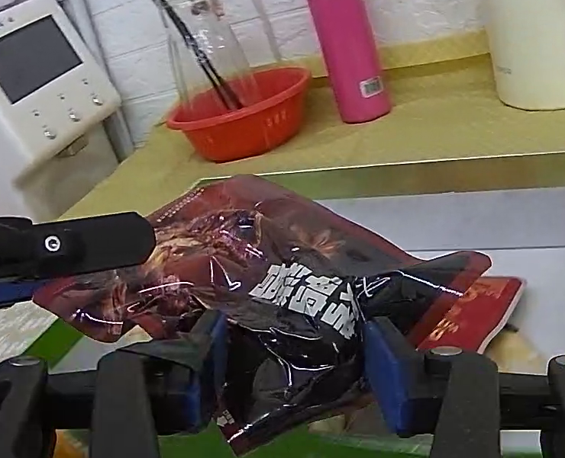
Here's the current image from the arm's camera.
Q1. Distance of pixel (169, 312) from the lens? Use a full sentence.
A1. From where the picture was taken, pixel (169, 312) is about 0.169 m away.

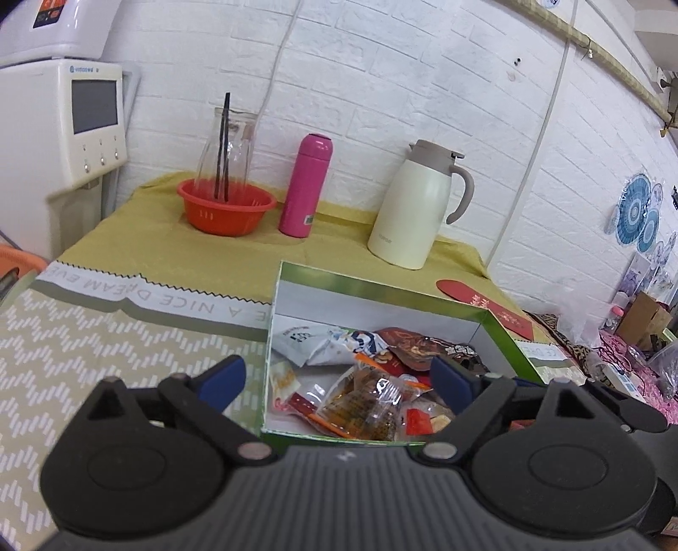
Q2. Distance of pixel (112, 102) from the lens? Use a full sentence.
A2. From where the picture was taken, pixel (112, 102) is about 0.405 m away.

